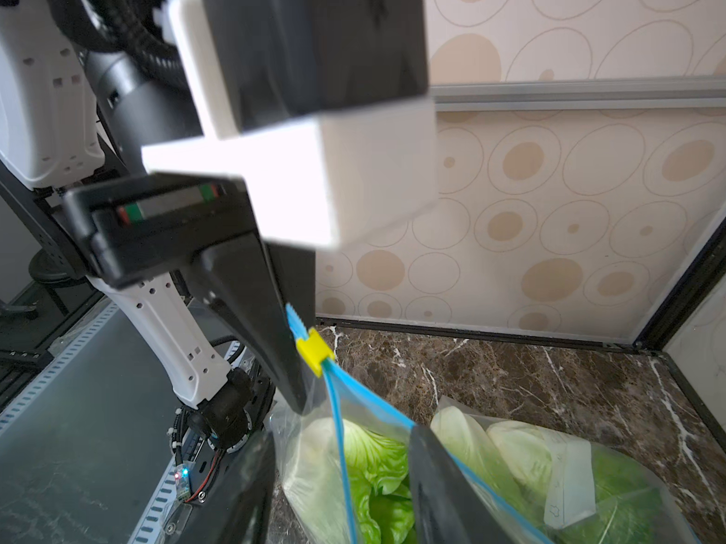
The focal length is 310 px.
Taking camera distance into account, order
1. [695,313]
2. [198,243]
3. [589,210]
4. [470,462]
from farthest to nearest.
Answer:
[695,313] > [589,210] > [470,462] > [198,243]

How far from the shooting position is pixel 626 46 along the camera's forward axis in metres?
0.417

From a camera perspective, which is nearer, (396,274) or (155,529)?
(155,529)

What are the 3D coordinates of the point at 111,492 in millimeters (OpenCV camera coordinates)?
(-381, 311, 447)

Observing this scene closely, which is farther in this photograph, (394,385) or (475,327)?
(475,327)

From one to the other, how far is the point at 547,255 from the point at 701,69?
294mm

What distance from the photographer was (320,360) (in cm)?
11.8

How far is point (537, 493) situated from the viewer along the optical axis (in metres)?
0.388

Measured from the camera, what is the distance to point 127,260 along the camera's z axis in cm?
8.7

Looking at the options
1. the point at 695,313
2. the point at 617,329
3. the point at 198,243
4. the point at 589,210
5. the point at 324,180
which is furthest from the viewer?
the point at 617,329

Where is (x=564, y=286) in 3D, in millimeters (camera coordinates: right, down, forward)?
(395, 25, 650)

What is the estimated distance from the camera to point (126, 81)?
10.8 centimetres

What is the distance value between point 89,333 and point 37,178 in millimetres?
604

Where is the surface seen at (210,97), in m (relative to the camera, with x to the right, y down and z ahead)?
(-0.031, -0.032, 0.059)

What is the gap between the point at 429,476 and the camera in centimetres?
7.7

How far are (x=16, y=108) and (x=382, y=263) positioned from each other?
55.6 cm

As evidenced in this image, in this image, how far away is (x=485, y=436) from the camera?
452 mm

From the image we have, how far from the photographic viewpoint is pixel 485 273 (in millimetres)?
652

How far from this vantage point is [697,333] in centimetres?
60.4

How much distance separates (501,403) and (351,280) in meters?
0.359

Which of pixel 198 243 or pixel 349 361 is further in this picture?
pixel 349 361

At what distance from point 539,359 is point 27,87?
0.752 m

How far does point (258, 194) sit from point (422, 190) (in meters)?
0.033
